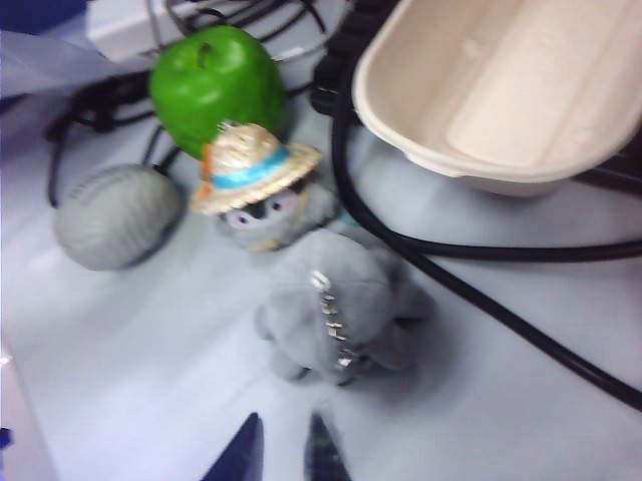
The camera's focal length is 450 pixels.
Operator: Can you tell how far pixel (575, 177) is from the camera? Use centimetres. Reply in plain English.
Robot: Roughly 24.5 cm from the viewpoint.
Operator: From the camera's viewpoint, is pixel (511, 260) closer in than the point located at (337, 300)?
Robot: No.
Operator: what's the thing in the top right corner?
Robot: it's an empty beige container with rounded corners.
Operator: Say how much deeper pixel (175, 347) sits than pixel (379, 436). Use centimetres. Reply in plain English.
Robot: Depth difference is 4.8 cm.
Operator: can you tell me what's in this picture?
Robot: a white surface holds a green apple, a gray plush with a chain on it, a small penguin-like toy in a straw hat, a gray rounded object, a beige container and some black cables.
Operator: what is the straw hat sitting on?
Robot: it's on the head of a small gray penguin-like toy.
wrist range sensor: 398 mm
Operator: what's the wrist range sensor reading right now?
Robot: the wrist range sensor reads 398 mm.
